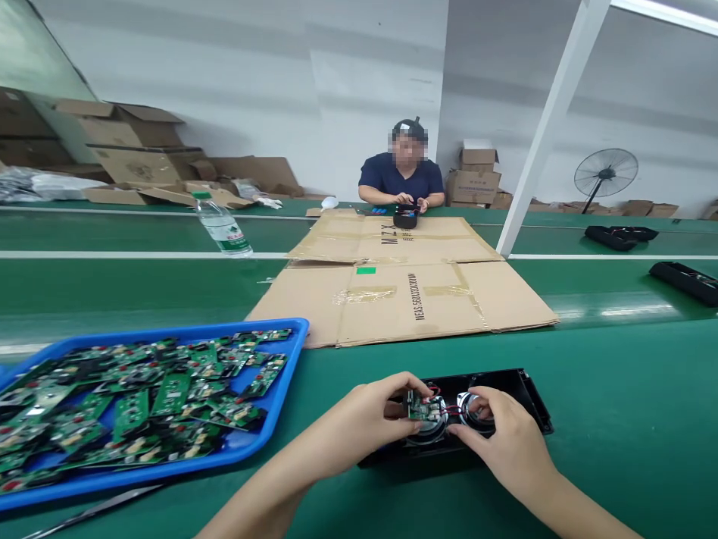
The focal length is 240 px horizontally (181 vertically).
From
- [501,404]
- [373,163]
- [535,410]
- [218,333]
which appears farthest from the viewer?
[373,163]

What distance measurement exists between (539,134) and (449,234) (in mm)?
520

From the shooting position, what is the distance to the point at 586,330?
0.405 meters

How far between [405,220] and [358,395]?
34.01 inches

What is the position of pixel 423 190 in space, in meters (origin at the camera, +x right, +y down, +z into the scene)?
(0.374, -0.629, 1.407)

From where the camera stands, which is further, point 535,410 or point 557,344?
point 557,344

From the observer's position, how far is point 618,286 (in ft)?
1.739

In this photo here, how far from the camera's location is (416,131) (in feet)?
3.818

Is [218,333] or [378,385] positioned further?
[218,333]

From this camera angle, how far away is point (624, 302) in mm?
461

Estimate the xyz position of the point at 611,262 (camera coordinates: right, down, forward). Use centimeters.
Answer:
(94.1, -3.7, 64.3)

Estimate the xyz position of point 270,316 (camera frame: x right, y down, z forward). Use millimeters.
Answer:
(-161, 126, 601)

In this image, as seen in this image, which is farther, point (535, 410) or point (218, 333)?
point (218, 333)

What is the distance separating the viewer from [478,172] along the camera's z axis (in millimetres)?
2598

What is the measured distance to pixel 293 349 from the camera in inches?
18.55

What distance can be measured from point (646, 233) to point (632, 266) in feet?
1.414

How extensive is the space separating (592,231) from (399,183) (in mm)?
1108

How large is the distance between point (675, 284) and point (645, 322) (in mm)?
376

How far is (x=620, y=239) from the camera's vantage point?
0.722 meters

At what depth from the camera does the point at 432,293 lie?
1.885 feet

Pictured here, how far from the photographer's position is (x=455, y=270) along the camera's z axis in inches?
25.89

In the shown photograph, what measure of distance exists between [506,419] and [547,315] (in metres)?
0.372

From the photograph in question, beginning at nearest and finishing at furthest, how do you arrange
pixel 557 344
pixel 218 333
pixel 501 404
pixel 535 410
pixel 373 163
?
pixel 501 404
pixel 535 410
pixel 557 344
pixel 218 333
pixel 373 163
